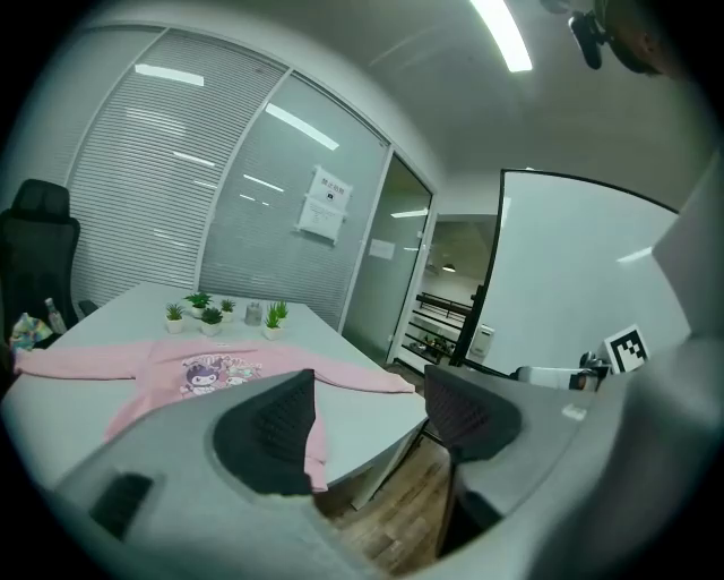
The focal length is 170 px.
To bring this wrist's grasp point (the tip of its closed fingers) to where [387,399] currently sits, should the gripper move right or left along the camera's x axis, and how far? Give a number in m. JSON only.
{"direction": "right", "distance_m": 0.048}

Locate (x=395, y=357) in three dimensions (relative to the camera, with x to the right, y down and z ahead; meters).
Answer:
(0.390, 0.984, 2.237)

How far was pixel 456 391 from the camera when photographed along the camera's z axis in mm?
62

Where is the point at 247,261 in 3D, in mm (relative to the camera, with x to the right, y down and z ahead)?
(-736, -153, 921)

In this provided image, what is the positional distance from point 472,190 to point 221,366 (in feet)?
9.17

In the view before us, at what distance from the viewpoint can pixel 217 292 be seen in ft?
2.74

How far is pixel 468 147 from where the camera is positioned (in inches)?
78.62

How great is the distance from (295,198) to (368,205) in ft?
2.09

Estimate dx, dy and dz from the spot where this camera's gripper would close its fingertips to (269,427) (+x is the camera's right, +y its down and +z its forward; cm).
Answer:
(-4.3, -0.2, -6.3)

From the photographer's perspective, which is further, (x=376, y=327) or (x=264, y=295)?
(x=376, y=327)

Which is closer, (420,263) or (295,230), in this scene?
(295,230)

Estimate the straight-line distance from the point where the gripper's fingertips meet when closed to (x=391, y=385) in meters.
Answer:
0.47

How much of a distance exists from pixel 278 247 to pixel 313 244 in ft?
0.83

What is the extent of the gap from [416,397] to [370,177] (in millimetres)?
1584

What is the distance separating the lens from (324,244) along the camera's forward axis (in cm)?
124.4

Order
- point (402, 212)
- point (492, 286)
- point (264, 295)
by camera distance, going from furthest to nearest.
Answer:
point (402, 212)
point (264, 295)
point (492, 286)

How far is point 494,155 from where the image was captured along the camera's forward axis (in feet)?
5.68

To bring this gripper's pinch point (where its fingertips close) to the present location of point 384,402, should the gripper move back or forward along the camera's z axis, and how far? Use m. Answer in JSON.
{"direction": "forward", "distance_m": 0.295}

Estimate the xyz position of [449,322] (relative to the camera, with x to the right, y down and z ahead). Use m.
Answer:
(1.067, 0.469, 2.062)

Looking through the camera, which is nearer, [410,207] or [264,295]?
[264,295]

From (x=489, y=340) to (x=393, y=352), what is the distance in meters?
1.79

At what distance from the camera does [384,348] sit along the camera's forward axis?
85.85 inches

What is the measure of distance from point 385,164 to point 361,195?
441 mm

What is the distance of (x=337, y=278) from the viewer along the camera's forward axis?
54.80 inches

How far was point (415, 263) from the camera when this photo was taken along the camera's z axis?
84.82 inches

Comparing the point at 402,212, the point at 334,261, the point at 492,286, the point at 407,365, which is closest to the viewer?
the point at 492,286

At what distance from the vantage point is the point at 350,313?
1702 millimetres
